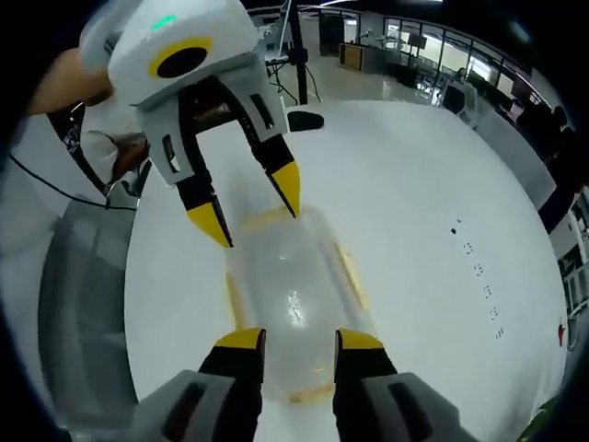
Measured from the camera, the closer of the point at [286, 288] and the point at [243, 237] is the point at [286, 288].
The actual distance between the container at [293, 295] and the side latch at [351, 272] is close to 7.9 centimeters.
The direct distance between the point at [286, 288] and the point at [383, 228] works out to 16.2 centimeters.
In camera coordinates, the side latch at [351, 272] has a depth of 23.8 centimeters.
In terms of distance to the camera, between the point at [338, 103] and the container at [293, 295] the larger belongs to the point at [338, 103].
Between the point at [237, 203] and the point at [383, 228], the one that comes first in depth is the point at [383, 228].
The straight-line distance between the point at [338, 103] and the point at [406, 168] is 32.8 centimeters.
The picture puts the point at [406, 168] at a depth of 32.6 centimeters.
